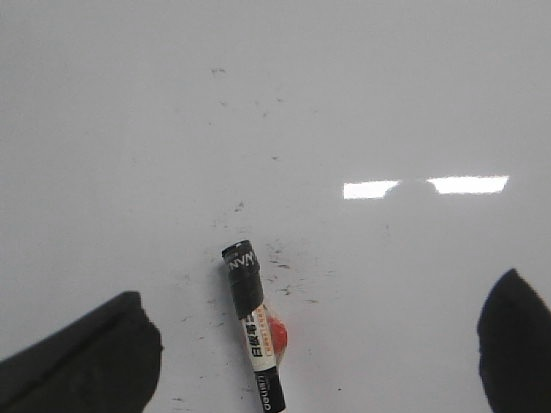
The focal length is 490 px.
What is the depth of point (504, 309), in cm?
10.4
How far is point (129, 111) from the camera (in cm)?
33.6
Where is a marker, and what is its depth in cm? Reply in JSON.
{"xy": [241, 260], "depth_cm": 30.8}
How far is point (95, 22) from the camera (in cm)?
33.8
